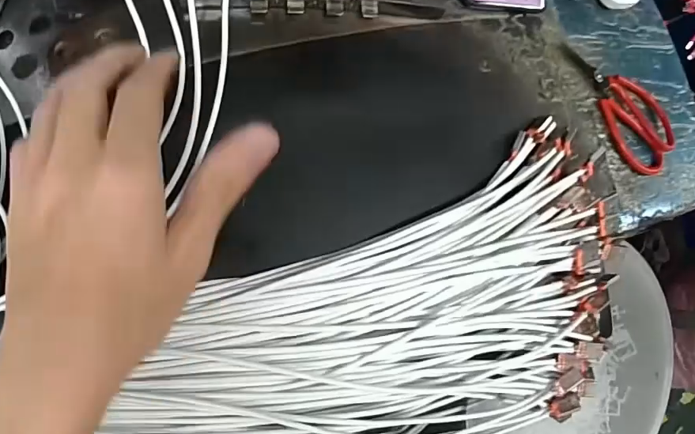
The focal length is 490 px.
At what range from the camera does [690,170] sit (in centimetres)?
37.3

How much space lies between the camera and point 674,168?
14.48 inches

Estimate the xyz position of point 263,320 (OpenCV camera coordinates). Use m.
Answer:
(-0.046, 0.057, 0.262)

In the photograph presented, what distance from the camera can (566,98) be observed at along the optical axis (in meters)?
0.346

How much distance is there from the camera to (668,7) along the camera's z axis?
498mm

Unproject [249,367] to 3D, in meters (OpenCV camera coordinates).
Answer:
(-0.052, 0.081, 0.249)

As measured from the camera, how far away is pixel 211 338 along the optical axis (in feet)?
0.834

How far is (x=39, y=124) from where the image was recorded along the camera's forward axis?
17.6 centimetres

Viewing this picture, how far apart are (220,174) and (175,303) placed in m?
0.054

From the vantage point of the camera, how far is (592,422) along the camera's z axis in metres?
0.782

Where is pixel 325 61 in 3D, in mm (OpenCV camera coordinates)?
(-12, -106, 319)

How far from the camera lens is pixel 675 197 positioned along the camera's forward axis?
362mm

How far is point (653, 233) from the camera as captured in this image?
3.710 ft
